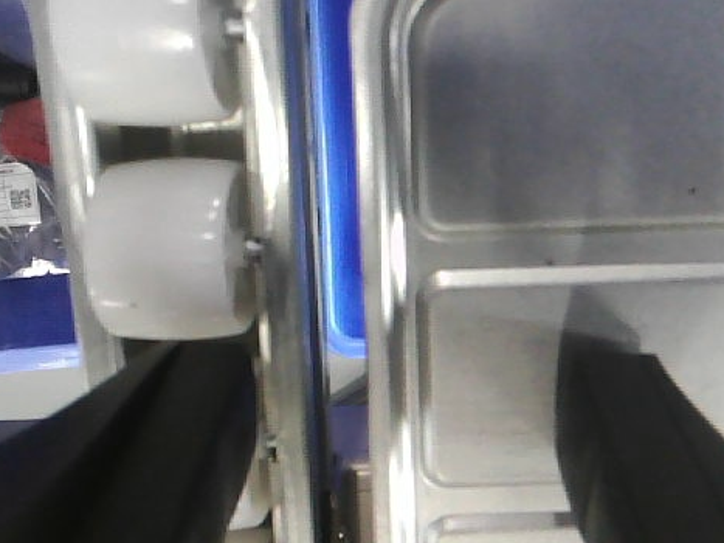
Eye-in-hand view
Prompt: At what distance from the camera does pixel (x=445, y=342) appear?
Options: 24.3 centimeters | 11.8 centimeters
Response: 11.8 centimeters

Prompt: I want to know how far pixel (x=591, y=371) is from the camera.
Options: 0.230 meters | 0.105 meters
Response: 0.105 meters

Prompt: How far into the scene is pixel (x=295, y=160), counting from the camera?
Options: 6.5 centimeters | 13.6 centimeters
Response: 13.6 centimeters

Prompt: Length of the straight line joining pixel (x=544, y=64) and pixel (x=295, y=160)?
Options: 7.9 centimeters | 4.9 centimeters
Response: 4.9 centimeters

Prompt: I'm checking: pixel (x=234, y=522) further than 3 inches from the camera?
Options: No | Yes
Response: Yes

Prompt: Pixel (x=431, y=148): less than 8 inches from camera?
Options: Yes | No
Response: Yes

